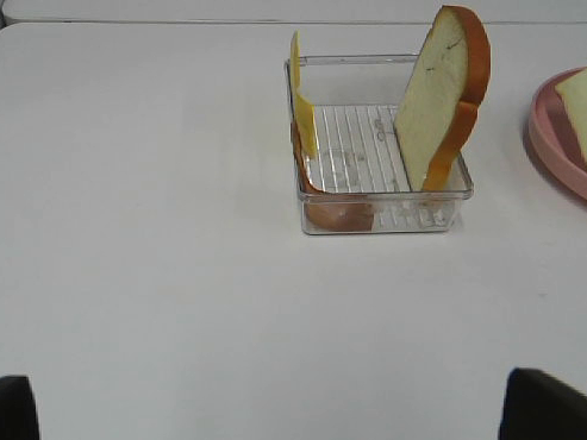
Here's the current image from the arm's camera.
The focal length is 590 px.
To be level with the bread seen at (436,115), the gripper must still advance 0.372 meters.
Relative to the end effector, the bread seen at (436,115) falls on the right.
